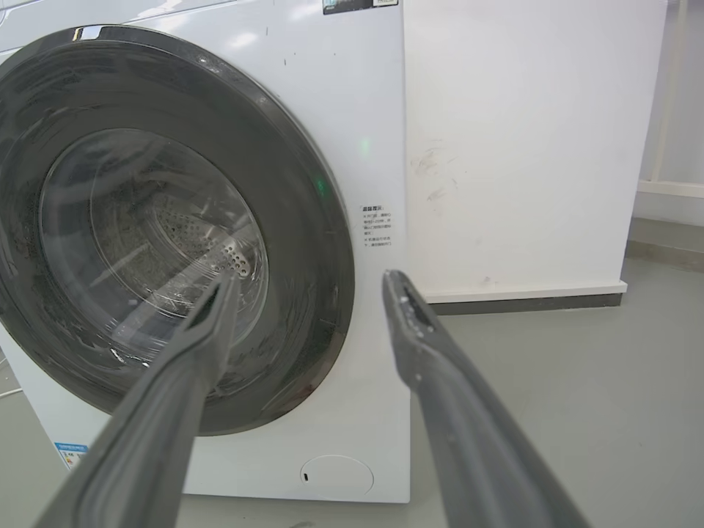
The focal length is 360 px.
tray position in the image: No tray in this image.
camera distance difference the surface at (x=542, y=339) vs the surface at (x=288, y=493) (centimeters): 38.7
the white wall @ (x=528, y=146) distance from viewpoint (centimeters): 94.4
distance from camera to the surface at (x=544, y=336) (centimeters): 101.9
